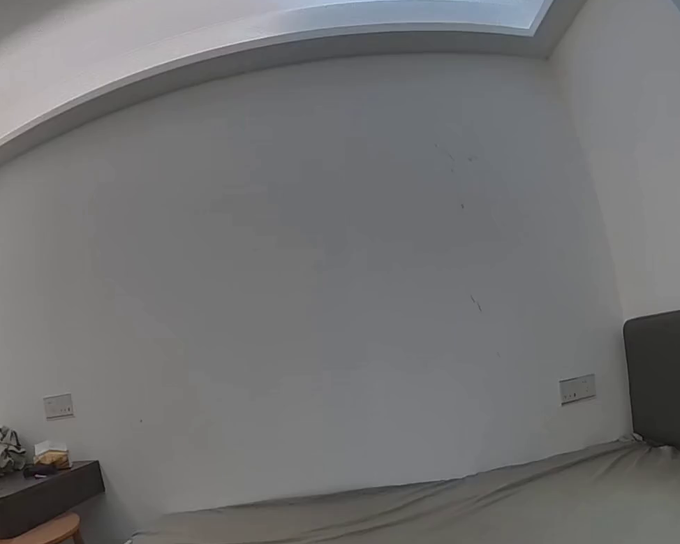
Please report the distance between the lens and pixel (479, 269). Tell me briefly.
Roughly 148 cm.
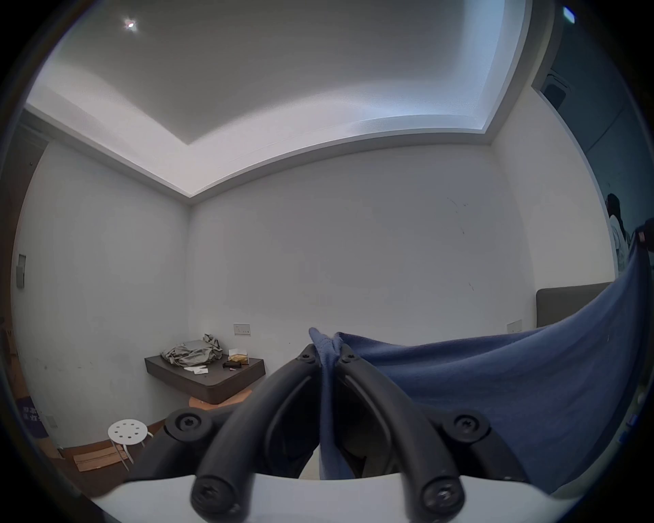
Please report the distance between the lens and pixel (212, 213). Tell me briefly.
Roughly 175 cm.
